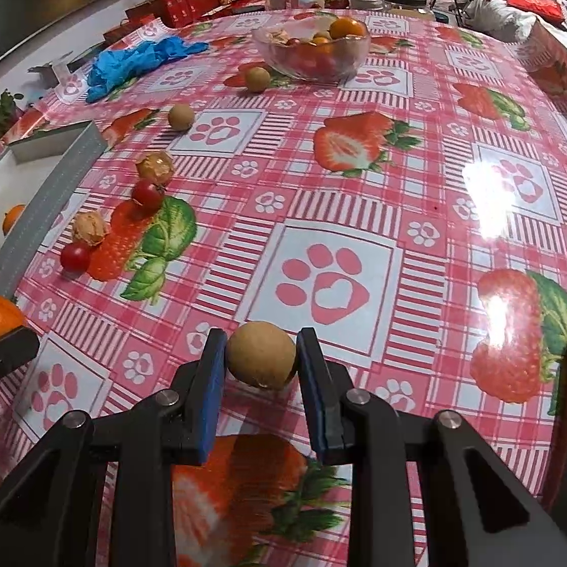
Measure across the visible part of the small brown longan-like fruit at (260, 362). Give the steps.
Physical size ≈ 2.5 cm
Edges: (257, 388), (266, 321)
Size in pixels = √((266 - 257)² + (388 - 321)²) = 68 px
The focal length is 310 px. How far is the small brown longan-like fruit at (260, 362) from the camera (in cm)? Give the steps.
Depth = focal length · physical size / size in pixels = 310 · 2.5 / 68 = 11.4 cm
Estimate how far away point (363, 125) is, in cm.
22.3
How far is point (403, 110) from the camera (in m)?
0.228
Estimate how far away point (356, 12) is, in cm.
40.4
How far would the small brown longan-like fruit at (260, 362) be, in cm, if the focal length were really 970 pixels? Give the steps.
Depth = focal length · physical size / size in pixels = 970 · 2.5 / 68 = 35.7 cm
